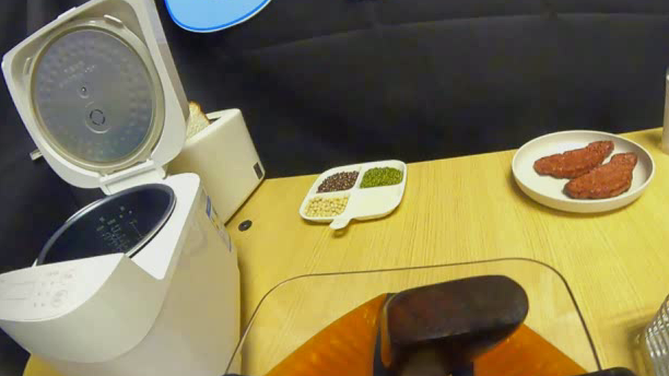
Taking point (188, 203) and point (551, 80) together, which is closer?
point (188, 203)

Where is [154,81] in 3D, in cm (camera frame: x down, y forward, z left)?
(-12.3, 34.5, 21.1)

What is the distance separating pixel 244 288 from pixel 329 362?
0.345 metres

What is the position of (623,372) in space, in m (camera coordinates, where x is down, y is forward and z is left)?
(0.059, 0.055, -0.066)

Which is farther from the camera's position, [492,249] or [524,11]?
[524,11]

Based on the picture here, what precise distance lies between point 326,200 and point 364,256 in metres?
0.148

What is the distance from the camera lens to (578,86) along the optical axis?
53.1cm

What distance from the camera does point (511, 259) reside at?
0.328 meters

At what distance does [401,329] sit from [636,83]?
772 millimetres

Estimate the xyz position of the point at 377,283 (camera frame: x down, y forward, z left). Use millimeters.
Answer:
(116, 361, -41)

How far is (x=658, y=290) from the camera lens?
205 millimetres

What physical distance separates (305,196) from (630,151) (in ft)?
1.721

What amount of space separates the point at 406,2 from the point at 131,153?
51.6 centimetres

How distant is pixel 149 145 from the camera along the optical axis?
0.396 m

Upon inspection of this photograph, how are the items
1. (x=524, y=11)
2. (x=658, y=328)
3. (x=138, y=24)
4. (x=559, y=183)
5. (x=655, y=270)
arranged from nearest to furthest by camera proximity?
(x=658, y=328)
(x=655, y=270)
(x=138, y=24)
(x=559, y=183)
(x=524, y=11)

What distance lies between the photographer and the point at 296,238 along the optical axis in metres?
0.485

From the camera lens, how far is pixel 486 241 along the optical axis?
0.367 metres

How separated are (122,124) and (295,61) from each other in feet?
1.211

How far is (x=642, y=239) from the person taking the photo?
263mm

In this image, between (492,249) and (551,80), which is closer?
(492,249)

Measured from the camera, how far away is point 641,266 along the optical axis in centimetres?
23.8

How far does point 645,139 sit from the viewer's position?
410 mm

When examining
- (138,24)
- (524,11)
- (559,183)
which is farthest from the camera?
(524,11)
